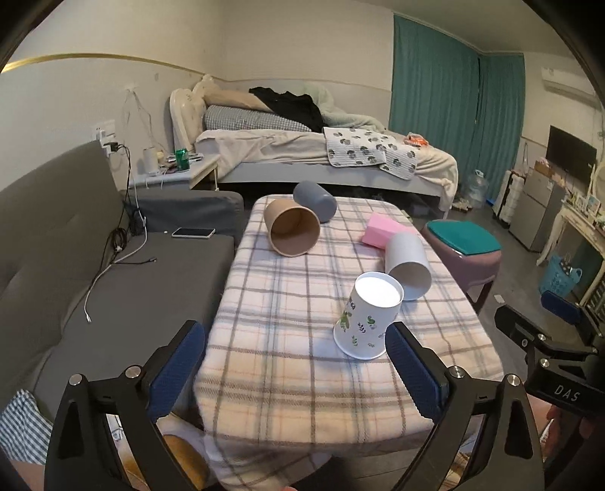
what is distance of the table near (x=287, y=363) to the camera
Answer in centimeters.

23.5 centimeters

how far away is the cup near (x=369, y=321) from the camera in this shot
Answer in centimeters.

21.2 centimeters

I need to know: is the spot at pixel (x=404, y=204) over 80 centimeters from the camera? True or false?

true

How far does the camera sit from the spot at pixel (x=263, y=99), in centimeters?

145.0 centimeters

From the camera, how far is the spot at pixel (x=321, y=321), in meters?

0.284 meters

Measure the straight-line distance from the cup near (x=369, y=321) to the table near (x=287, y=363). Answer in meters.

0.098 meters

